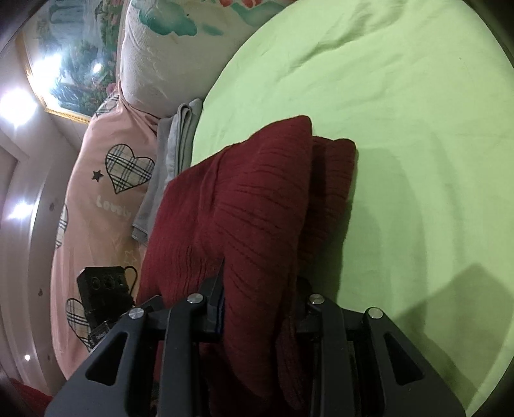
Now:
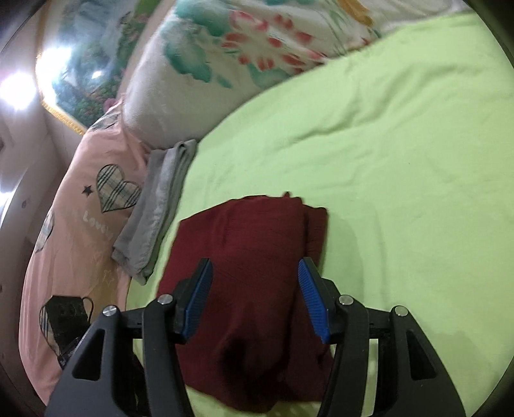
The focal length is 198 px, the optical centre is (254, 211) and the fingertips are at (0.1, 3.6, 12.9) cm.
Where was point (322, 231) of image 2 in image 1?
[350, 170]
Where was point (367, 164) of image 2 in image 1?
[399, 69]
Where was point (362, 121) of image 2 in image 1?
[377, 25]
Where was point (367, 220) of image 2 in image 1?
[418, 144]
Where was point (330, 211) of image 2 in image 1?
[359, 140]
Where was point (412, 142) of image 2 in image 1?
[454, 34]
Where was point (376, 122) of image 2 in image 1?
[397, 22]
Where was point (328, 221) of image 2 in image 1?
[358, 154]
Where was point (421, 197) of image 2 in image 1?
[496, 104]
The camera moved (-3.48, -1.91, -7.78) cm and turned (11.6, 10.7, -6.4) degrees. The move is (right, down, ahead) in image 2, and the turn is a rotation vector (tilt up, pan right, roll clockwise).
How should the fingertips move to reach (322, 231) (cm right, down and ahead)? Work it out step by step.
In image 1: (350, 170)
Lens distortion: too large to triangulate
Depth by eye ≈ 19.2 cm
Right of the camera ≈ 6.8 cm
Down from the camera ≈ 2.1 cm
Offset = (right, down, depth) − fingertips = (6.8, 2.1, 19.2) − (0.1, 3.6, 12.9) = (6.7, -1.5, 6.3) cm
Between the fingers? no
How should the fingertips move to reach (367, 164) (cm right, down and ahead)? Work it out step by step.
In image 1: (399, 69)
Lens distortion: too large to triangulate
Depth by eye ≈ 20.4 cm
Right of the camera ≈ 13.4 cm
Down from the camera ≈ -5.5 cm
Offset = (right, down, depth) − fingertips = (13.4, -5.5, 20.4) − (0.1, 3.6, 12.9) = (13.3, -9.1, 7.5) cm
Between the fingers? no
